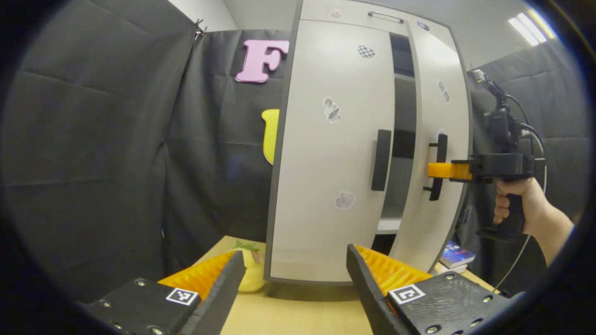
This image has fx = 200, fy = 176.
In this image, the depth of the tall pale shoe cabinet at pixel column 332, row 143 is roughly 0.438 meters.
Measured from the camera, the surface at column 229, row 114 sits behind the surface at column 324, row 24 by 0.571 meters.
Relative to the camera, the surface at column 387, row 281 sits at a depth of 0.092 meters.
